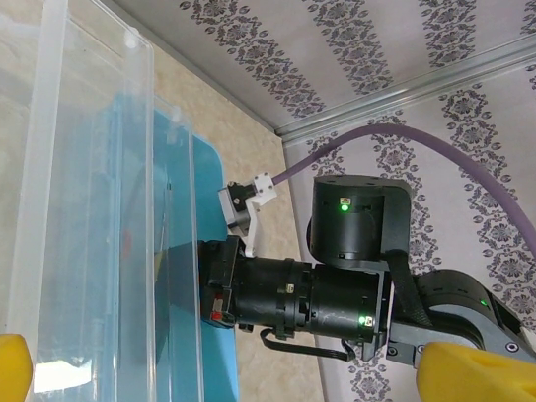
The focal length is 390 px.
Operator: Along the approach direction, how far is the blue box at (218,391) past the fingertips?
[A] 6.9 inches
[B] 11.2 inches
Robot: A
